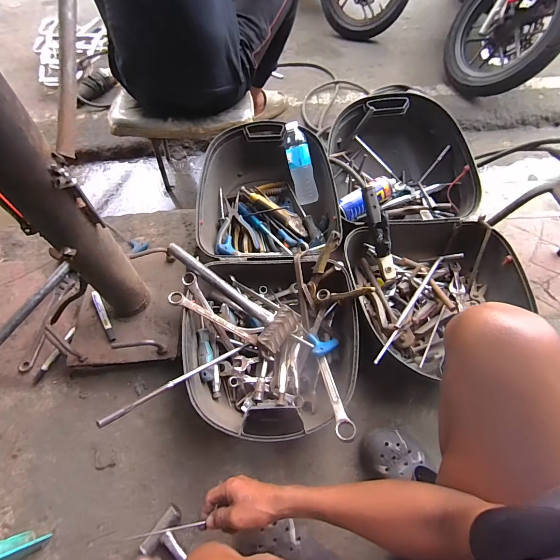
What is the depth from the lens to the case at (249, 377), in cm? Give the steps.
Opposite edges: (270, 261), (270, 442)
Real size parallel to the image plane ≈ 39.6 cm
Size in pixels = 442 - 261 = 181 px
Focal length ≈ 300 px
Distance = focal length · real size / size in pixels = 300 · 39.6 / 181 = 65.6 cm
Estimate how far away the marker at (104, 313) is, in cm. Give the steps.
Opposite edges: (93, 291), (113, 342)
Real size parallel to the image plane ≈ 12.7 cm
Size in pixels = √((113 - 93)² + (342 - 291)²) = 55 px
Distance = focal length · real size / size in pixels = 300 · 12.7 / 55 = 69.3 cm
